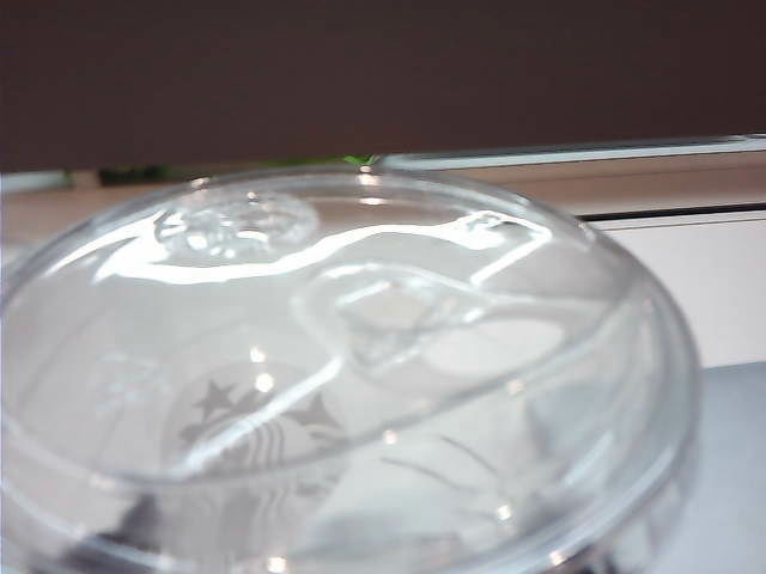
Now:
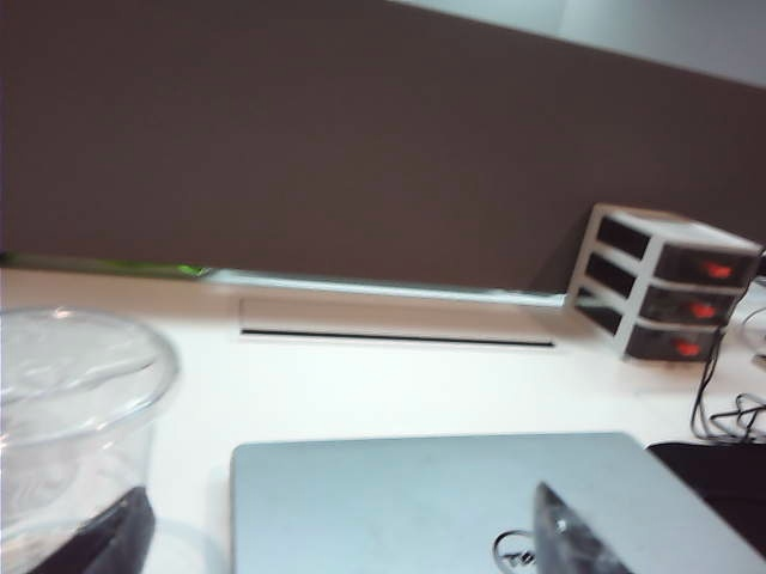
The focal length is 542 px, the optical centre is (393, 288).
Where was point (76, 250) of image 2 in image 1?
[231, 150]
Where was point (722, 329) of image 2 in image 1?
out of view
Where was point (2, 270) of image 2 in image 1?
[159, 184]
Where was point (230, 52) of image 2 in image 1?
out of view
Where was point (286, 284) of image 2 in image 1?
[469, 162]
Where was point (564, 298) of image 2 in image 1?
out of view
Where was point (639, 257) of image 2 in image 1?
out of view
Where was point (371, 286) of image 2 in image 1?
[573, 152]
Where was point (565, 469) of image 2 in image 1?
out of view
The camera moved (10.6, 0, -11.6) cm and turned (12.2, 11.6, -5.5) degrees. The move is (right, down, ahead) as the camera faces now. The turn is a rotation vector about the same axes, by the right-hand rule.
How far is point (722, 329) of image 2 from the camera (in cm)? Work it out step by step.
Match in image 1: out of view, so can't triangulate
Depth ≈ 65.8 cm
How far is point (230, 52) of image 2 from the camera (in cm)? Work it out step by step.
Match in image 1: out of view, so can't triangulate
Depth ≈ 56.2 cm
